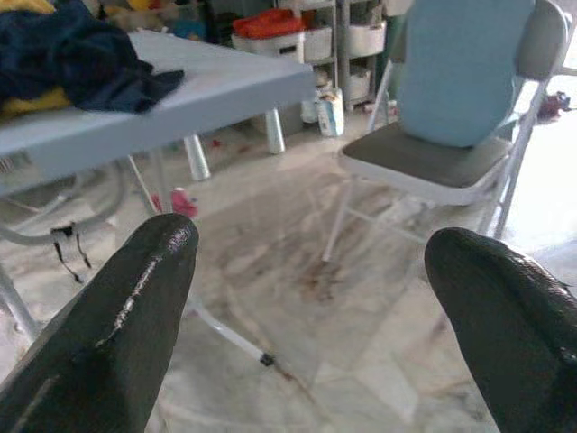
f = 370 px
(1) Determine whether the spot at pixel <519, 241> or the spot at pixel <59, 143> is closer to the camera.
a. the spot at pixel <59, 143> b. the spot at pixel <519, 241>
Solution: a
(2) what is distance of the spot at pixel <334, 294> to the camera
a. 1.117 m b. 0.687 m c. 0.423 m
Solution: a
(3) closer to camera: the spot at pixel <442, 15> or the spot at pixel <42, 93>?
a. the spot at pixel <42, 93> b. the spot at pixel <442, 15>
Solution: a
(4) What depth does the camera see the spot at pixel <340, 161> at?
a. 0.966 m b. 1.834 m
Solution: a
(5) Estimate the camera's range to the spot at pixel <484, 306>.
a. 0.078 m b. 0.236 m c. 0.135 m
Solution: a
